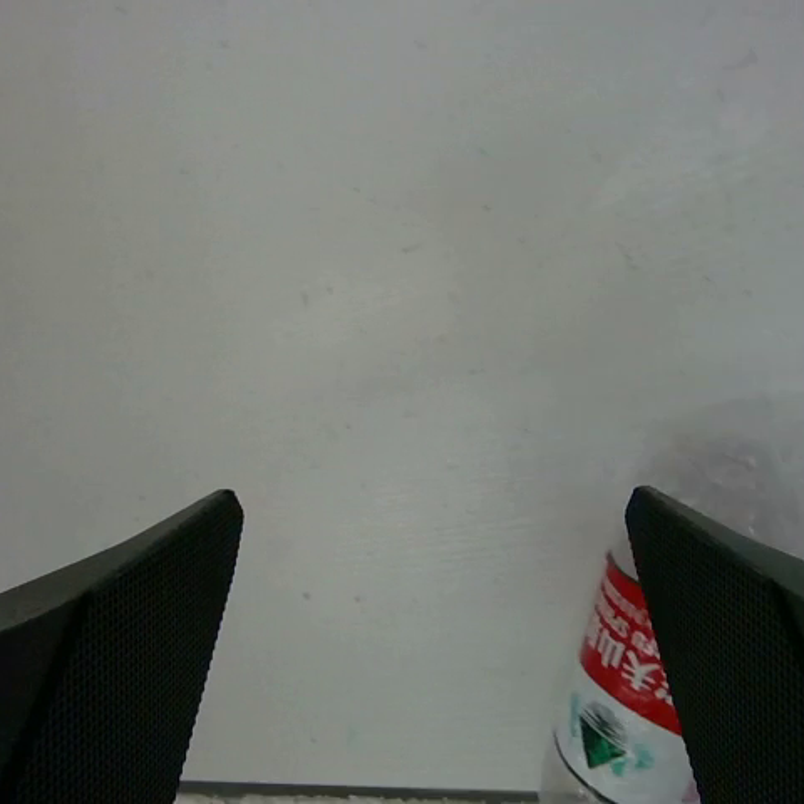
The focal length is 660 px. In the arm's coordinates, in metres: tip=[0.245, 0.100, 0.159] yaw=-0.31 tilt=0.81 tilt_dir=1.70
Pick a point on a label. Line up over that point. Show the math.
Label: pixel (618, 737)
Where the gripper would land: (580, 402)
Offset right in the picture ~ 0.031 m
Offset up in the picture ~ -0.114 m
Picture right, in the arm's axes = (cos(yaw), sin(yaw)) = (cos(-0.31), sin(-0.31)) = (0.952, -0.305)
Picture up, in the arm's axes = (-sin(yaw), cos(yaw)) = (0.305, 0.952)
Move = offset right * picture right + offset up * picture up = 0.031 * (0.952, -0.305) + (-0.114) * (0.305, 0.952) = (-0.005, -0.118) m
New position = tip + move = (0.245, 0.100) + (-0.005, -0.118) = (0.240, -0.018) m
Distance to move = sqrt((-0.005)**2 + (-0.118)**2) = 0.118 m
Lined up before moving (within 0.02 m)? 0.118 >= 0.02, so no
